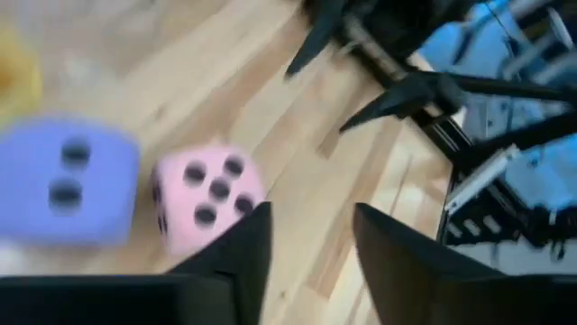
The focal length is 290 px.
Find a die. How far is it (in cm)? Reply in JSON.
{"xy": [68, 162], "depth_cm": 18.9}
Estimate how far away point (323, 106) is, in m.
0.440
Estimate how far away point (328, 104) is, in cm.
44.8
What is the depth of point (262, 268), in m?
0.083
